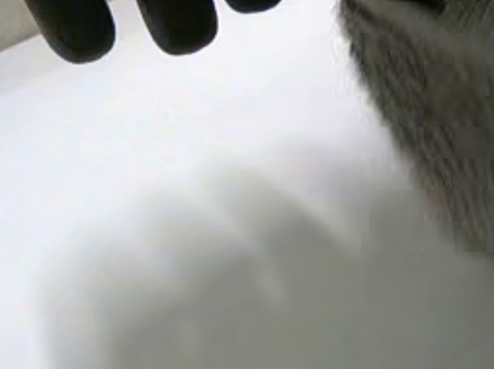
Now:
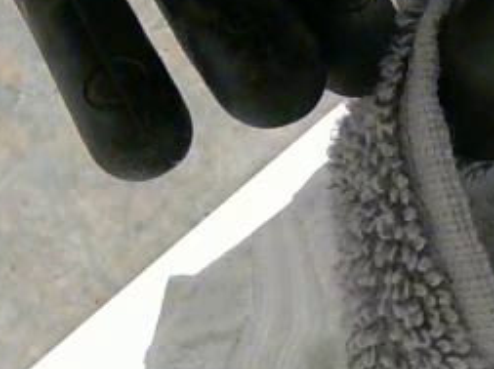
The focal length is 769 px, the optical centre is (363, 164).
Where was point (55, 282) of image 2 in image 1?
out of view
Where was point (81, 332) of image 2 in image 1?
out of view
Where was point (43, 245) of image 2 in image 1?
out of view
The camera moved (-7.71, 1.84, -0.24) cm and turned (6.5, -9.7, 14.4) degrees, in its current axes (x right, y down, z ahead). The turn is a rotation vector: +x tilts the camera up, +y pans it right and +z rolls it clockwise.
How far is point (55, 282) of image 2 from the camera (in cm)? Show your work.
Match in image 1: out of view, so can't triangulate
Depth ≈ 58.7 cm
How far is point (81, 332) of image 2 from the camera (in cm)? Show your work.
Match in image 1: out of view, so can't triangulate
Depth ≈ 57.8 cm
